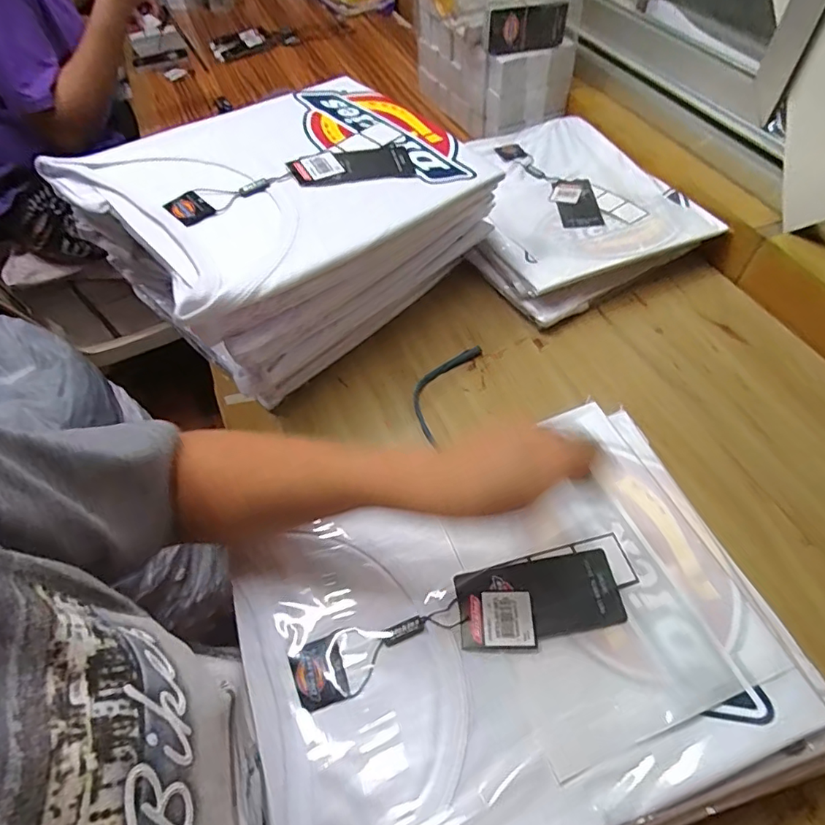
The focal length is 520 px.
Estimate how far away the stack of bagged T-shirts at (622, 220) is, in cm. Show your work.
Edges: (468, 144), (726, 230)
Actual span: about 35.7 cm
Span in the image = sqrt((726 - 468)^2 + (230 - 144)^2) = 272 px
Depth = focal length * actual span / span in the image = 520 * 35.7 / 272 = 68.2 cm
